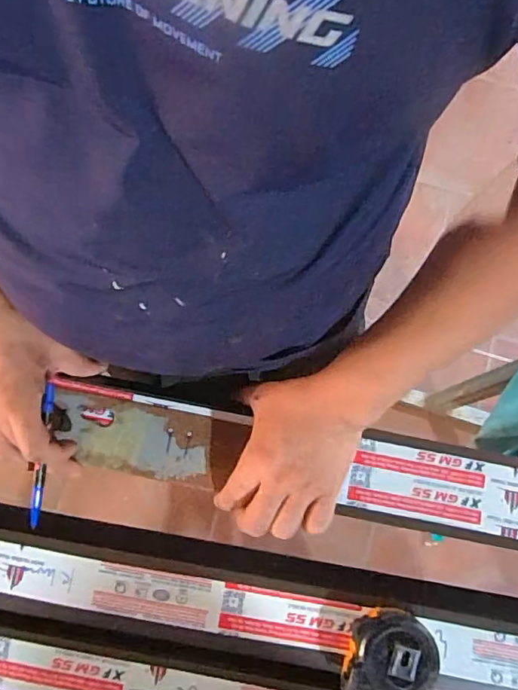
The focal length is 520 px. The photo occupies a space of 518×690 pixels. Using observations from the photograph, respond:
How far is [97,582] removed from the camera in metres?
0.461

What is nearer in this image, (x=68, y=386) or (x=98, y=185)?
(x=98, y=185)

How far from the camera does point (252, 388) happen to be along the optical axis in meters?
0.501

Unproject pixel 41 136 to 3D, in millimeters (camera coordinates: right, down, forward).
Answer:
(-100, -95, 240)

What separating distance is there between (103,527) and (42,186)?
1.227 ft

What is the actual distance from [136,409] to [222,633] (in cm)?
22.4

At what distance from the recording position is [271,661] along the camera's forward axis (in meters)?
0.453

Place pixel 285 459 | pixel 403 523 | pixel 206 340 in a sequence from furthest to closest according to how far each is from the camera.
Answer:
pixel 403 523, pixel 285 459, pixel 206 340

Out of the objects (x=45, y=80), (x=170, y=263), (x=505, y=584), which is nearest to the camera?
(x=45, y=80)

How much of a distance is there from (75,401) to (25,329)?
0.089 m

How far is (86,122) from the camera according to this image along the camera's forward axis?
23.2 cm

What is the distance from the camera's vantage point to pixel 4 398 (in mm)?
421

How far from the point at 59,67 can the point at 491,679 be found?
0.564m

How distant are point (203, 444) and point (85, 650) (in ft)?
0.706

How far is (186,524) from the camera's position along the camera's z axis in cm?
128.4

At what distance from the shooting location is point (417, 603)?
1.550 feet

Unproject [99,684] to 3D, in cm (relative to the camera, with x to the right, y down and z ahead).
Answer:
(-14.4, 30.7, 44.2)

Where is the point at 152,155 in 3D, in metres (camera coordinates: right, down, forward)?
(-0.048, -0.085, 0.239)

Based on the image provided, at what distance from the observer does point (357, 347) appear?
43.8cm

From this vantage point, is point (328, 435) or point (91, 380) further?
point (91, 380)

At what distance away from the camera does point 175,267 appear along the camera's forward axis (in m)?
0.284

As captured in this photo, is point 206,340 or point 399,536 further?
point 399,536

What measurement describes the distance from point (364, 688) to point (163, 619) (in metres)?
0.184
